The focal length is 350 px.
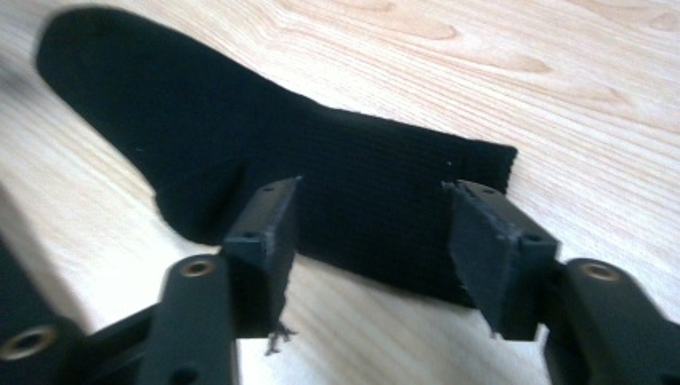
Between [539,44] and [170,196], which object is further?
[539,44]

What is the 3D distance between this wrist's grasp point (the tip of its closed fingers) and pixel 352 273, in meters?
0.041

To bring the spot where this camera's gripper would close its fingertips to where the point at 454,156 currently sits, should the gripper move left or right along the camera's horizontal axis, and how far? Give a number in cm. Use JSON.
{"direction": "right", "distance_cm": 4.1}

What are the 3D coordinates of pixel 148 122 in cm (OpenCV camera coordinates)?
(-9.9, -3.6, 18.0)

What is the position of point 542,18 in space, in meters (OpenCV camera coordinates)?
(0.113, -0.096, 0.191)

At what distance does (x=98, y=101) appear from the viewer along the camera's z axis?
189 mm

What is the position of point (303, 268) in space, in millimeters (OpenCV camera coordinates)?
(-14, 31, 142)

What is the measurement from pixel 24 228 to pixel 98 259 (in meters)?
0.044

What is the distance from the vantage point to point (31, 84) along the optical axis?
0.203m

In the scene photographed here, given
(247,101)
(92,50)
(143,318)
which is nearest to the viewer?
(143,318)

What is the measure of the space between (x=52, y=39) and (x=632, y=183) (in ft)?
1.047

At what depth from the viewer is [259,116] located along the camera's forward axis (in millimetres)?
175

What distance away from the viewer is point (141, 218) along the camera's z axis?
6.32 inches

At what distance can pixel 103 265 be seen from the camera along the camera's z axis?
0.153m

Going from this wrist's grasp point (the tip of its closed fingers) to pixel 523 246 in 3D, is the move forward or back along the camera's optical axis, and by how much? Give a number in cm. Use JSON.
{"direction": "back", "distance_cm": 4.4}

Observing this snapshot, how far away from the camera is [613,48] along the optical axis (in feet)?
0.588

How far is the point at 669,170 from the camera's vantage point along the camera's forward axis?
0.493ft

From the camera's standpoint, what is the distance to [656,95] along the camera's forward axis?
16.6 cm

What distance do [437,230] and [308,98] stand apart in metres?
0.094

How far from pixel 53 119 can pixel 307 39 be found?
0.147 meters

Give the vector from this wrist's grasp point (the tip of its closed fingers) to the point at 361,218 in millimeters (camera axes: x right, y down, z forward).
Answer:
(0, 4, 29)

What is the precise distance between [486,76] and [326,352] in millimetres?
152

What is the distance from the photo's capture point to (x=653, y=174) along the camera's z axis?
15.0cm

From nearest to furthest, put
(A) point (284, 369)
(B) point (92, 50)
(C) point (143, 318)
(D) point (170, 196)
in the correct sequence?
(C) point (143, 318)
(A) point (284, 369)
(D) point (170, 196)
(B) point (92, 50)

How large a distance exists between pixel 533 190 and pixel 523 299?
9.5 cm

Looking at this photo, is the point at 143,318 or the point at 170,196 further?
the point at 170,196

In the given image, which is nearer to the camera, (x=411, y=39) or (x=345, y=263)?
(x=345, y=263)
